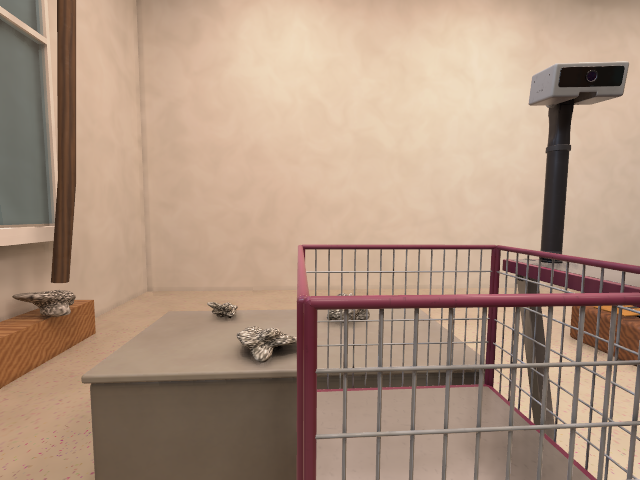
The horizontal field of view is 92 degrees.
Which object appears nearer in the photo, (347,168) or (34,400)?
(34,400)

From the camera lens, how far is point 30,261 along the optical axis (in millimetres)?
2199

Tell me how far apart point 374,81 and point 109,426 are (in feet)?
13.532

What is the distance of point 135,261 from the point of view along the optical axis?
3616 mm

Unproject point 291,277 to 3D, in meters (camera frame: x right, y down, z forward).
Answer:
(-0.371, 0.488, 4.015)

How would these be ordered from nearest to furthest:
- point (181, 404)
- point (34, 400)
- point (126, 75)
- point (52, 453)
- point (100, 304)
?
1. point (181, 404)
2. point (52, 453)
3. point (34, 400)
4. point (100, 304)
5. point (126, 75)

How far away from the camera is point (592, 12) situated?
401.4cm

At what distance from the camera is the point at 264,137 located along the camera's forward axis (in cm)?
385.2

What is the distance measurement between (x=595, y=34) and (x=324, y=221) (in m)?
4.316

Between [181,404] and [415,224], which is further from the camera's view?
[415,224]

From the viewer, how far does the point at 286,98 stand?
383.3 centimetres

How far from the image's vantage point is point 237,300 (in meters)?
3.522

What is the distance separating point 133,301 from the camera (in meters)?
3.453

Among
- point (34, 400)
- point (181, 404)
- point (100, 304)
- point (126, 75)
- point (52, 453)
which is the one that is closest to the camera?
point (181, 404)

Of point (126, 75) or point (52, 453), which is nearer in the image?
point (52, 453)

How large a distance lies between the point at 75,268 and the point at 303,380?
314.4 centimetres

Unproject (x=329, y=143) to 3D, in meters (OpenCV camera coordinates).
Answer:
(0.121, -1.225, 3.913)

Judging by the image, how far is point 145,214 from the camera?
3.826m

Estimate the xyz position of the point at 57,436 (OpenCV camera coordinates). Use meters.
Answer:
(-1.151, 0.861, 1.352)

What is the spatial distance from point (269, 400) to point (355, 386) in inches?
11.64

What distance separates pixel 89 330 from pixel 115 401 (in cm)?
186.6

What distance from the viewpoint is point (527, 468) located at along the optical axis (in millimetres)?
562

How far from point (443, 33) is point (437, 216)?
7.578 ft
